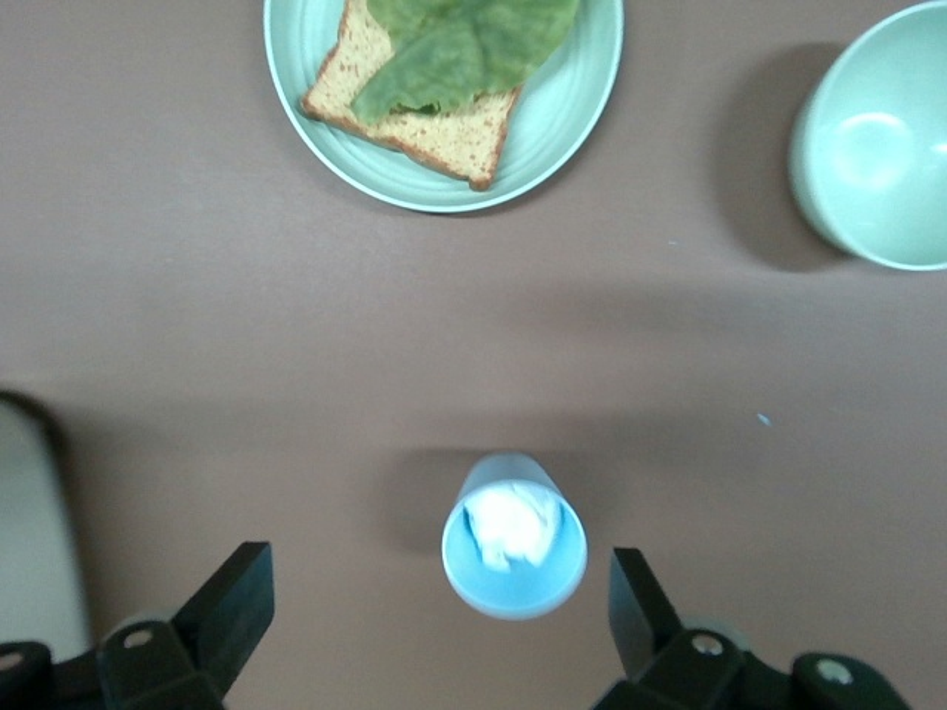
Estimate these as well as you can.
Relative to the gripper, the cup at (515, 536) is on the right.
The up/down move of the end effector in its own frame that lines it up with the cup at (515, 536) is 5.7 cm down.
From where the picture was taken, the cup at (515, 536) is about 34.2 cm away.
